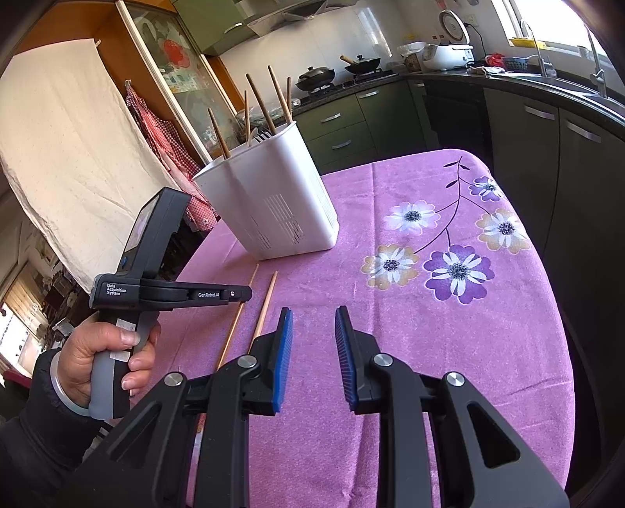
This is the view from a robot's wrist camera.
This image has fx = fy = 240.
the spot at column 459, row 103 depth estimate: 0.80 metres
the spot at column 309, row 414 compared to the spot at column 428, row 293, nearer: the spot at column 309, row 414
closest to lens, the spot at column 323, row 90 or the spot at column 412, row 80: the spot at column 412, row 80
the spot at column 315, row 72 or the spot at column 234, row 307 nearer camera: the spot at column 234, row 307
